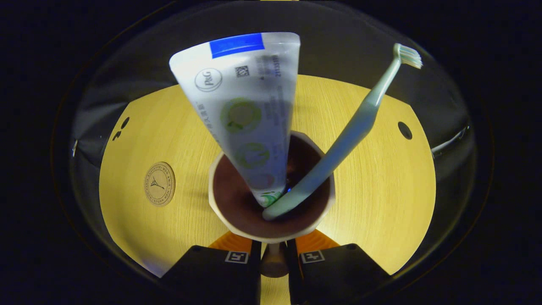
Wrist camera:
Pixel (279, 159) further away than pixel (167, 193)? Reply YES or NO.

NO

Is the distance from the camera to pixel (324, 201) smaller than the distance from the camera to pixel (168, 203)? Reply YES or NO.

YES

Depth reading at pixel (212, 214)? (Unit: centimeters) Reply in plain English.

Along the camera's viewing axis, pixel (212, 214) is 16.3 cm out.

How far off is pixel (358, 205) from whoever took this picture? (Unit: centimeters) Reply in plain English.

Looking through the camera, pixel (358, 205) is about 15.9 cm away.

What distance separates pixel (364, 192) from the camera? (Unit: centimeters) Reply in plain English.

The camera sees pixel (364, 192) at a depth of 16.5 cm.

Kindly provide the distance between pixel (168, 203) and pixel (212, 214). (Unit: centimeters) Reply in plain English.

The distance of pixel (168, 203) from pixel (212, 214) is about 9.0 cm.

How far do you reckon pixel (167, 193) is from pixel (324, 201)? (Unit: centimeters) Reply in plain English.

Taking depth into account, pixel (167, 193) and pixel (324, 201) are 23.4 cm apart.

